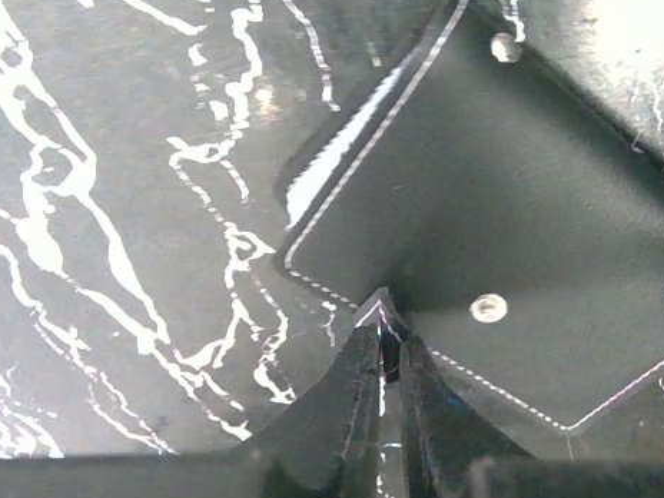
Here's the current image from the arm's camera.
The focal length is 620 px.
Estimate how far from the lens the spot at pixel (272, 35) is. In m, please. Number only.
0.149

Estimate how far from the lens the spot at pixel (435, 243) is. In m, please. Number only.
0.147

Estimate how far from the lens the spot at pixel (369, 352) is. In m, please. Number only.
0.128

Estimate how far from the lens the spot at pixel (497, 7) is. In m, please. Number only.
0.132

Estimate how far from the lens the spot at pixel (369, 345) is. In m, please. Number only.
0.133

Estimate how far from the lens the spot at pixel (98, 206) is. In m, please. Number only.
0.196

